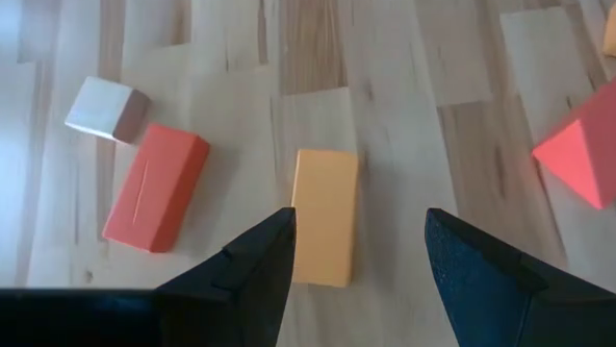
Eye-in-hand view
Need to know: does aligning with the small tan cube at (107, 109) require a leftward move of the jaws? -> Yes.
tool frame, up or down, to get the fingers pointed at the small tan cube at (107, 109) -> Up.
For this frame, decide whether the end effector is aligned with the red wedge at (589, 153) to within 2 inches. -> No.
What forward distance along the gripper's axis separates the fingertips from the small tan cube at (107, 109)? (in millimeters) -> 83 millimeters.
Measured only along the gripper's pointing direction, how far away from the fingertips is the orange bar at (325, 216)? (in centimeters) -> 4.0 centimeters.
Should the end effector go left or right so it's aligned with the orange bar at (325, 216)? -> Left.
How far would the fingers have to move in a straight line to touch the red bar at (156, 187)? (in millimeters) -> 113 millimeters.
